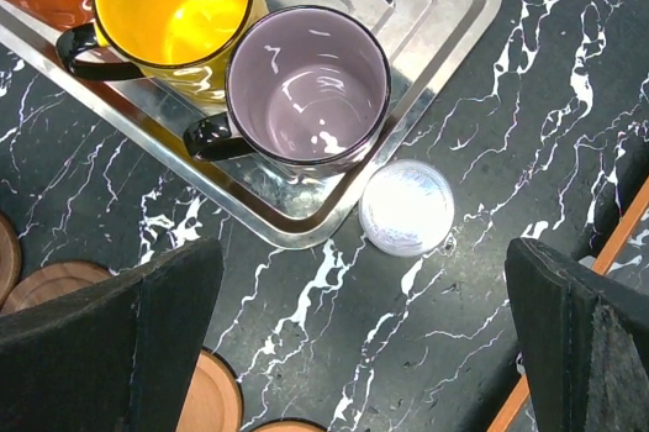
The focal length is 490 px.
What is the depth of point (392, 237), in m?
0.291
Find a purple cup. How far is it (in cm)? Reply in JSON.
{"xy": [307, 72], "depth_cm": 33.1}
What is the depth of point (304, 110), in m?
0.340
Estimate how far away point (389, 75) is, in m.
0.264
